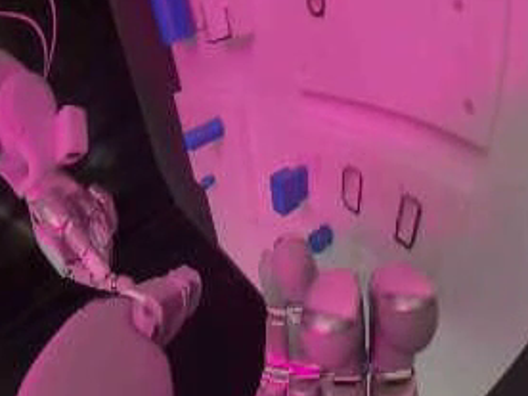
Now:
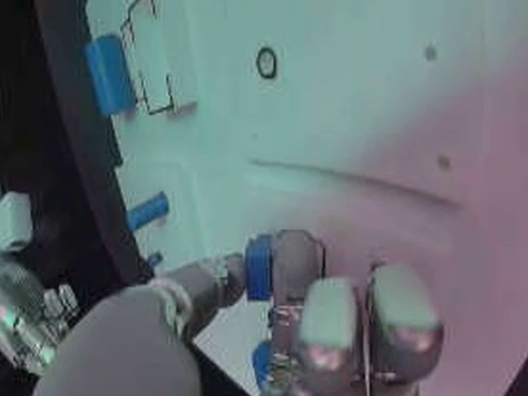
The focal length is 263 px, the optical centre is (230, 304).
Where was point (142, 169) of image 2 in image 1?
[200, 94]
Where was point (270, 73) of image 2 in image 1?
[319, 12]
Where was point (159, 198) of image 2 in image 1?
[215, 122]
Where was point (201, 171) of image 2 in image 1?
[256, 98]
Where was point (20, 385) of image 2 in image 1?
[66, 293]
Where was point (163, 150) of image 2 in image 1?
[221, 77]
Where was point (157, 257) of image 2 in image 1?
[210, 179]
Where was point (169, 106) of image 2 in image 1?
[227, 36]
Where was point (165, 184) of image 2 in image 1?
[221, 109]
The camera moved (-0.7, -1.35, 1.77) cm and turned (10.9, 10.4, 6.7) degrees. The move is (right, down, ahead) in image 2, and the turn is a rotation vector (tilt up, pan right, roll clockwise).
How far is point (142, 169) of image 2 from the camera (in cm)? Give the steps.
In image 1: (200, 94)
Lens distortion: too large to triangulate
Estimated depth ~ 24.2 cm
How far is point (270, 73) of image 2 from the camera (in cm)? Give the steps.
In image 1: (319, 12)
Lens distortion: too large to triangulate
Estimated depth ~ 10.5 cm
